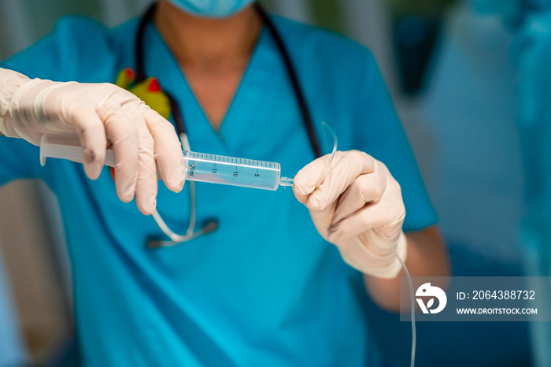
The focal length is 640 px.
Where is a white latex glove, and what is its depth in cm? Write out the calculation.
Position in the image: (356, 210)
Edges: (321, 157), (398, 272)
Span in pixels = √((398 - 321)² + (272 - 157)²) = 138 px
Actual span ≈ 10.8 cm
Depth = focal length × actual span / span in pixels = 640 × 10.8 / 138 = 50.1 cm
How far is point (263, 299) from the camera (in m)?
0.564
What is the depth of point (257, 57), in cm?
60.5
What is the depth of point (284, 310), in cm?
56.1
